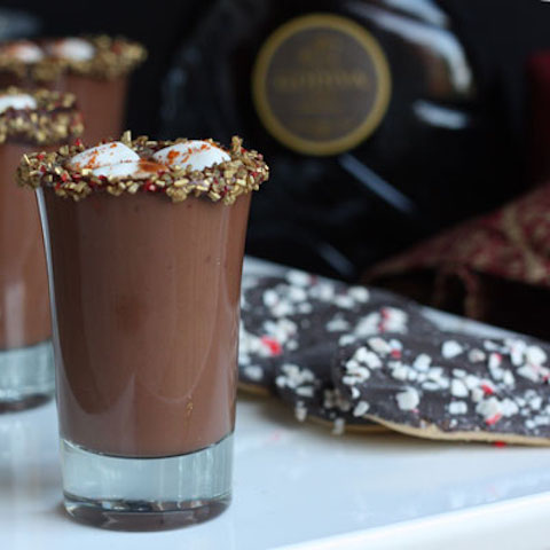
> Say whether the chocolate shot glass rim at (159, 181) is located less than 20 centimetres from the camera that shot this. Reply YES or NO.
NO
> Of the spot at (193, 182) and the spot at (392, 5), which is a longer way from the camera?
Seen from the camera, of the spot at (193, 182) and the spot at (392, 5) the further one is the spot at (392, 5).
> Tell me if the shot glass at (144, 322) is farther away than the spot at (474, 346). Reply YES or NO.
NO
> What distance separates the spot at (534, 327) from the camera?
The spot at (534, 327) is at a depth of 57.5 centimetres.
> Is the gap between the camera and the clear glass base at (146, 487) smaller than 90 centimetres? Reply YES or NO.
YES
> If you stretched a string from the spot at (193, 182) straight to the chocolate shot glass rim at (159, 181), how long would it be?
The distance from the spot at (193, 182) to the chocolate shot glass rim at (159, 181) is 0.7 centimetres.
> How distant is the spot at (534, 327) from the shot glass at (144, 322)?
The distance from the shot glass at (144, 322) to the spot at (534, 327) is 22.2 centimetres.
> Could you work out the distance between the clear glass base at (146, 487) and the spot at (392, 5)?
The vector from the clear glass base at (146, 487) to the spot at (392, 5) has a length of 28.6 centimetres.
